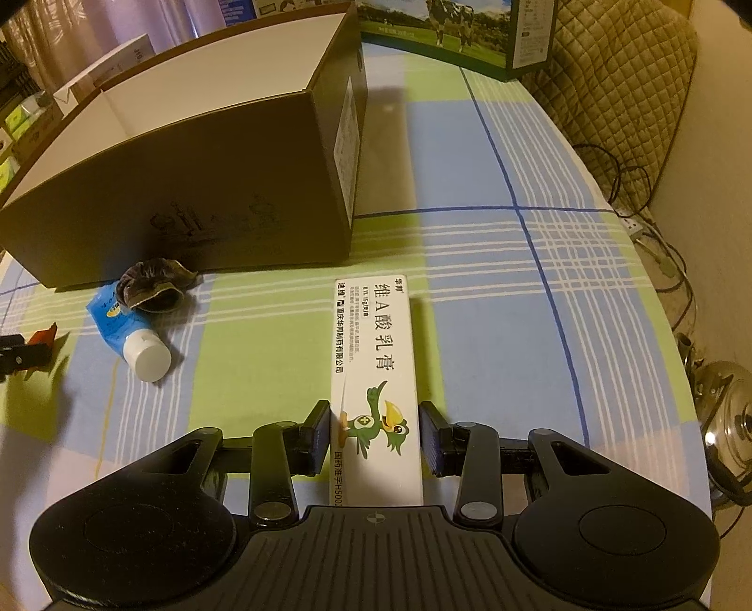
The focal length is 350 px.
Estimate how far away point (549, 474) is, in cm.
6.6
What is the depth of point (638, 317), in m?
0.186
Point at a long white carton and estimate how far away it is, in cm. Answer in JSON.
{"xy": [373, 356], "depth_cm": 14.6}
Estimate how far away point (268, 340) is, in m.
0.204
